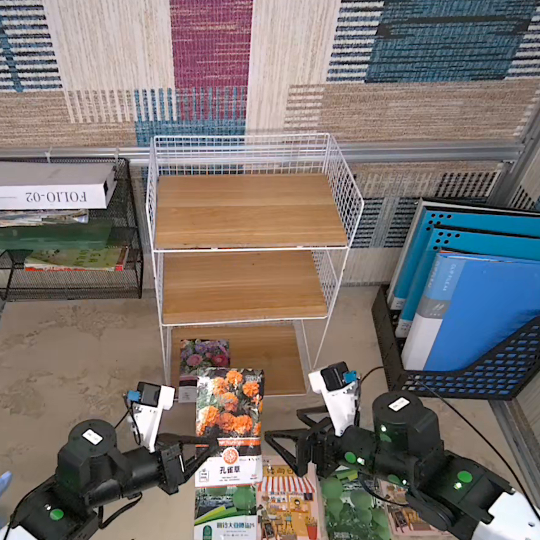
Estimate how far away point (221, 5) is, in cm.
76.8
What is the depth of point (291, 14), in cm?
78.1
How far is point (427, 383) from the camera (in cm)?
100.0
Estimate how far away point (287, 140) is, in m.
0.955
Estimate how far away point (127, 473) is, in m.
0.629
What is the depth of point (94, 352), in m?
1.128
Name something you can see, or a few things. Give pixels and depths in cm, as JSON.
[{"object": "black file holder", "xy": [503, 368], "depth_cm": 94.0}, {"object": "green book in tray", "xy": [94, 236], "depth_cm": 103.3}, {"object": "red green book", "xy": [98, 259], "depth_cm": 102.8}]
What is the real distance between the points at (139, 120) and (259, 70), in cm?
23.9
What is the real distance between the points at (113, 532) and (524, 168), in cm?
107.1
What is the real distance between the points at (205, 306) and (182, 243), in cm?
17.6
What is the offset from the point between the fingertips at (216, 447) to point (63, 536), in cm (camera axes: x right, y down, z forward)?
-17.8, 6.6, -16.1
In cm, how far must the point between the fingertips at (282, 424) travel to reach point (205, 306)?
26.1
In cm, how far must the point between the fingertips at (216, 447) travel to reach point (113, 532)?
30.0
